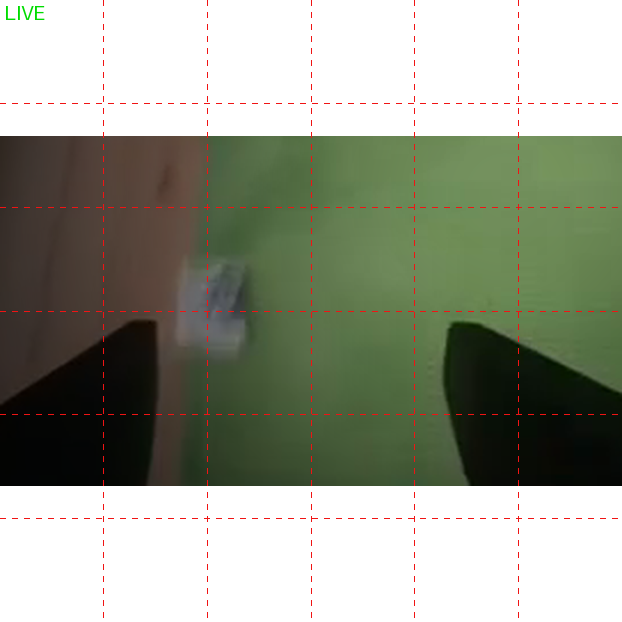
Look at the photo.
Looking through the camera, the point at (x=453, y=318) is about 18.3 cm away.
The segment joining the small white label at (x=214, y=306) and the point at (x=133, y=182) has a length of 4.1 cm.
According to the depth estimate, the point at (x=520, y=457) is 8.9 cm from the camera.
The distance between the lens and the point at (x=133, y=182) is 19.6 cm.
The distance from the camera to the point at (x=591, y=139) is 18.3 cm.
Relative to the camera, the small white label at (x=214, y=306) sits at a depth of 19.0 cm.
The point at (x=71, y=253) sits 19.6 cm from the camera.
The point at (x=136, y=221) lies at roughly 19.5 cm from the camera.
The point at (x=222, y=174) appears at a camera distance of 19.3 cm.
